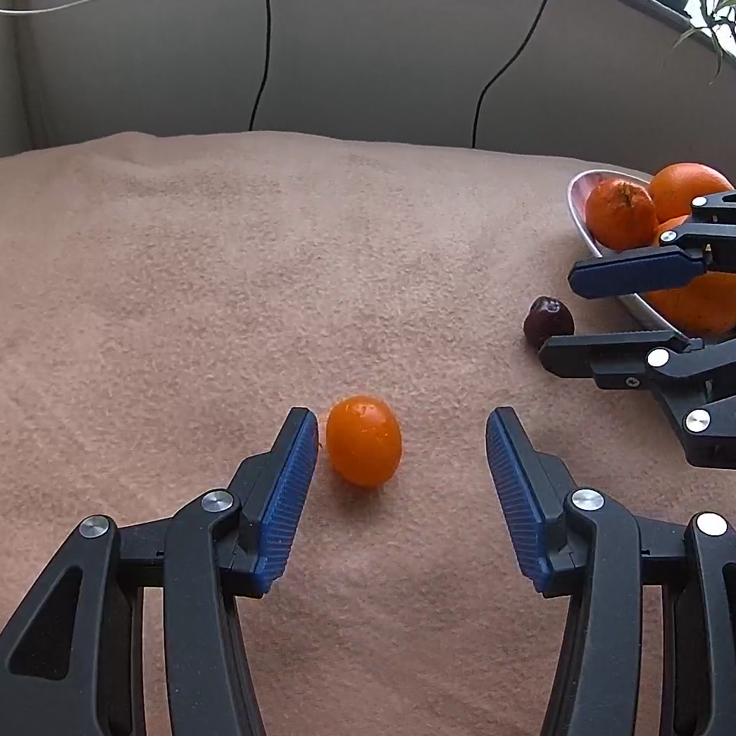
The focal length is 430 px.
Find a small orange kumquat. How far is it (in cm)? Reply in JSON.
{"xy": [363, 439], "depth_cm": 12.4}
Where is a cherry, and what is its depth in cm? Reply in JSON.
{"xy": [547, 319], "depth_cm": 18.2}
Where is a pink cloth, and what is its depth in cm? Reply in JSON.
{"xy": [164, 275], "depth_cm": 17.2}
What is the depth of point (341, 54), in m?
0.359
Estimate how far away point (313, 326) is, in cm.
17.2
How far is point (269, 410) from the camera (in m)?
0.142
